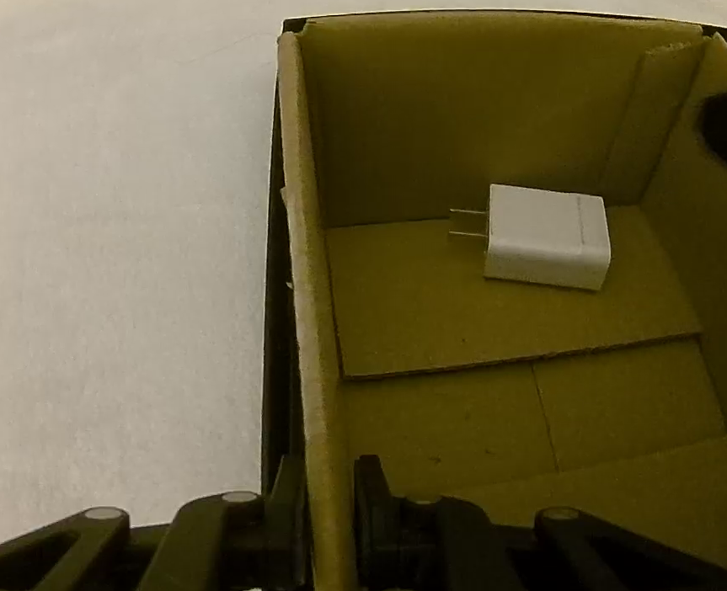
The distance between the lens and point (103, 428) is 22 cm.
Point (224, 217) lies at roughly 27 cm from the camera.
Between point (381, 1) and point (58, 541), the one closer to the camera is point (58, 541).
